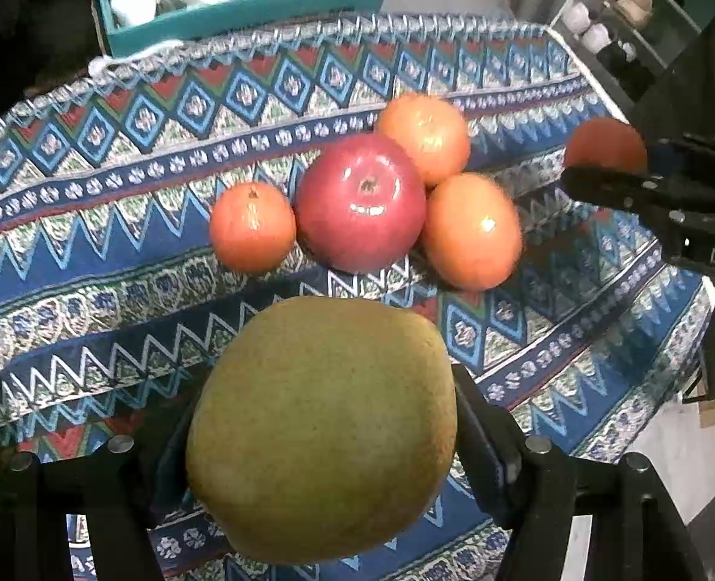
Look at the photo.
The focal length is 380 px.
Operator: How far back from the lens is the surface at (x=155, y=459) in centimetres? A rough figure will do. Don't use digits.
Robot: seven centimetres
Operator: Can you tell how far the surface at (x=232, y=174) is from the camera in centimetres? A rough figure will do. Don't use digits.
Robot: twenty-two centimetres
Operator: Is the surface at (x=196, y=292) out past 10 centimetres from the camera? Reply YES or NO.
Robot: YES
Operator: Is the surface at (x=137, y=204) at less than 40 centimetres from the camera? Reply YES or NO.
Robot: YES
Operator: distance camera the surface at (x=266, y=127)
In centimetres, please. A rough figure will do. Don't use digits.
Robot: twenty-three centimetres
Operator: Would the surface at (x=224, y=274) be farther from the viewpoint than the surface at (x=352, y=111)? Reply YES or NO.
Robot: NO
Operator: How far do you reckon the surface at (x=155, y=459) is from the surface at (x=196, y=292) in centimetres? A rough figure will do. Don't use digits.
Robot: thirteen centimetres
